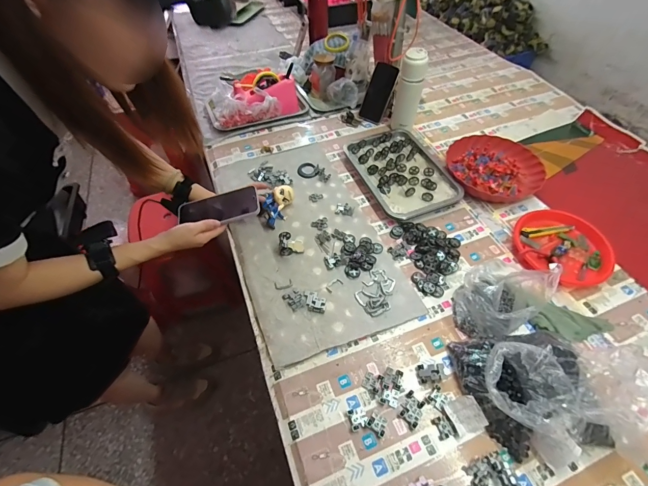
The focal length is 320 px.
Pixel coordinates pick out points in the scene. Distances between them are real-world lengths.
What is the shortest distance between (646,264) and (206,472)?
134.9 cm

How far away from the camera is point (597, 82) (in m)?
1.859

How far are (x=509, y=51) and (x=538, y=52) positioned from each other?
165 mm

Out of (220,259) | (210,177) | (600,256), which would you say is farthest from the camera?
(220,259)

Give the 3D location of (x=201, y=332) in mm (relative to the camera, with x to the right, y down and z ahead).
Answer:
(-535, 395, 1415)

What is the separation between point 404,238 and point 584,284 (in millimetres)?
373

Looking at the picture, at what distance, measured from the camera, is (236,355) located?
1.288m

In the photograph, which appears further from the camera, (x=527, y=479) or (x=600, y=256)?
(x=600, y=256)

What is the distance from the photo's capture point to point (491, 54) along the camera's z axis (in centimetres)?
126.5

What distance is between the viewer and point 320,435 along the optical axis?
0.507m

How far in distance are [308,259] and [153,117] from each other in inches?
15.76

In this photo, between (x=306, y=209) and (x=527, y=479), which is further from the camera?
(x=306, y=209)

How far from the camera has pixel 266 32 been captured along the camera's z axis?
1437 millimetres

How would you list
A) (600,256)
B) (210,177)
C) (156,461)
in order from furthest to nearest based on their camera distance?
1. (156,461)
2. (210,177)
3. (600,256)

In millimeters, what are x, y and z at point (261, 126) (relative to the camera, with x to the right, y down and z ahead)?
(-191, -356, 990)

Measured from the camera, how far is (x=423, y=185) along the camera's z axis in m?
0.820

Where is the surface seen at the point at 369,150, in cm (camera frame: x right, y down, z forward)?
(12.6, -25.6, 89.4)

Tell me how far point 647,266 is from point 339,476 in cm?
79.9

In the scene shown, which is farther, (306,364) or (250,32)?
(250,32)

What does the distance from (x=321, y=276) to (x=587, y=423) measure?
488 mm

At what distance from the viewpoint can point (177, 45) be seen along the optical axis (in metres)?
1.384

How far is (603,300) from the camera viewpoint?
656 mm

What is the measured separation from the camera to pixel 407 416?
52.1 cm
